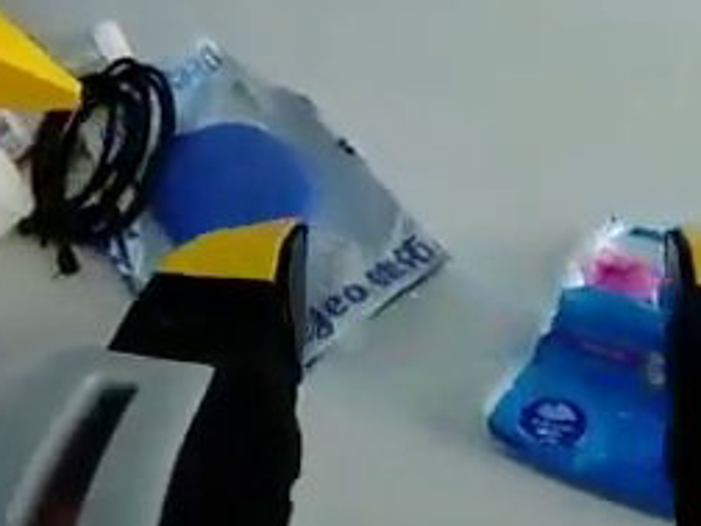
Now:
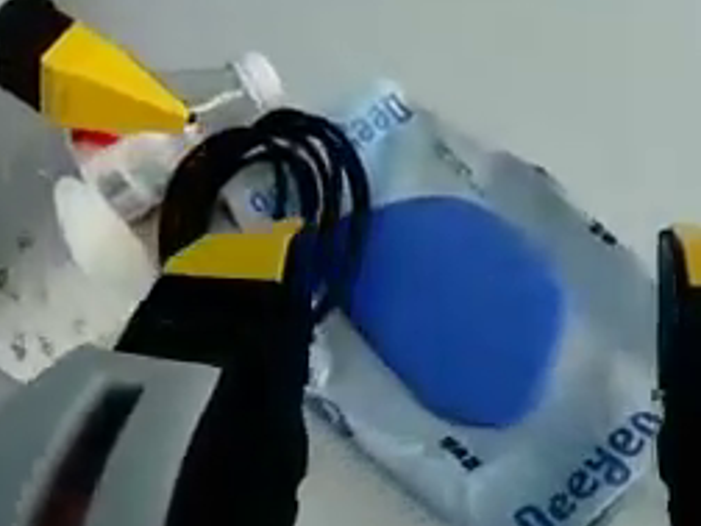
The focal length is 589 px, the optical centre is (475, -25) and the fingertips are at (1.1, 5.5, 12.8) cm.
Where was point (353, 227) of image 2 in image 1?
[158, 148]
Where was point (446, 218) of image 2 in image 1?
[233, 138]
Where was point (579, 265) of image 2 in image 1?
[327, 169]
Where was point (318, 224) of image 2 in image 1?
[134, 147]
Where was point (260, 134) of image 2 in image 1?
[103, 81]
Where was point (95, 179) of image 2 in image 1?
out of view
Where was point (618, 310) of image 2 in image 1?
[351, 204]
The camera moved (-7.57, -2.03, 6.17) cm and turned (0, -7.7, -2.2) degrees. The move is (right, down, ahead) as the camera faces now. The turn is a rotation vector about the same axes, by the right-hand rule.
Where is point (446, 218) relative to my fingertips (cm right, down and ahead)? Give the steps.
Match in image 1: (233, 138)
Lens distortion: too large to triangulate
Estimated depth ~ 22.6 cm
Right of the camera ~ -1.2 cm
Down from the camera ~ 9.9 cm
From the fingertips = (right, down, depth) - fingertips = (-1.2, 9.9, 22.6) - (1.1, 5.5, 12.8) = (-2.3, 4.4, 9.8) cm
If I closed now, would that point be between the fingertips? no
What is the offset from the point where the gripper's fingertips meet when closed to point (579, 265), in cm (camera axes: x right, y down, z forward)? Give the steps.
Match in image 1: (327, 169)
Lens distortion: too large to triangulate
Estimated depth ~ 19.9 cm
Right of the camera ~ 3.9 cm
Down from the camera ~ 10.9 cm
From the fingertips = (right, down, depth) - fingertips = (3.9, 10.9, 19.9) - (1.1, 5.5, 12.8) = (2.8, 5.4, 7.1) cm
If I closed now, would that point be between the fingertips? no
